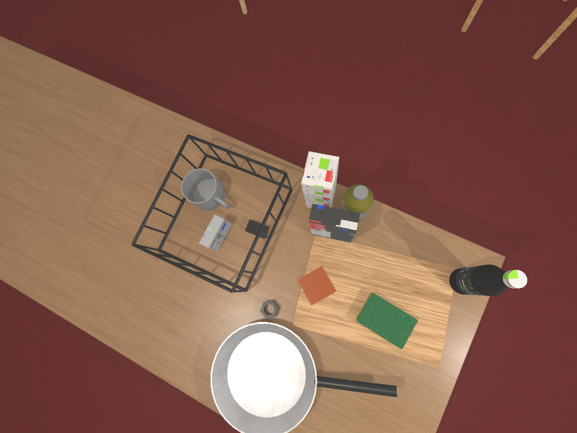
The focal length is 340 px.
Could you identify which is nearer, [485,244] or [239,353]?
[239,353]

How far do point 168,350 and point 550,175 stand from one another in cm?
179.2

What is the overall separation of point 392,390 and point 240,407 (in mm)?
346

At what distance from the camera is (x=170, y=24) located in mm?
2004

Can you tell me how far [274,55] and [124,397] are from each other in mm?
1903

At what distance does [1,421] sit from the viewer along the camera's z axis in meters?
1.636

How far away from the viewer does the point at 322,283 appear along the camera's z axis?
0.819m

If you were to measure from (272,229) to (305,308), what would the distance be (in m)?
0.210

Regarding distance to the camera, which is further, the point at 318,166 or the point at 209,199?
the point at 209,199

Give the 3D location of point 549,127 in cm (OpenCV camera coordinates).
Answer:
(126.9, -43.2, 164.3)

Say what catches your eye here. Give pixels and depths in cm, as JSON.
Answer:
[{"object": "box", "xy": [319, 179], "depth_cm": 66.4}, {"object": "bottle", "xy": [358, 200], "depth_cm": 70.8}, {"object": "pan", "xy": [271, 379], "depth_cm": 78.8}]

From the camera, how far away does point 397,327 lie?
2.481ft

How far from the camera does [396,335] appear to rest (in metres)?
0.754

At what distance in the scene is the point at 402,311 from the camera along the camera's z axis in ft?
2.501

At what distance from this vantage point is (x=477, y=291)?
0.664 m

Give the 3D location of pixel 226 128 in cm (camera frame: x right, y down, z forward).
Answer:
(-33.7, -47.3, 182.6)

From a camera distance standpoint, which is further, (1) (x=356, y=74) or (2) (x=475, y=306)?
(1) (x=356, y=74)

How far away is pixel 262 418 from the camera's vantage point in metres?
0.769
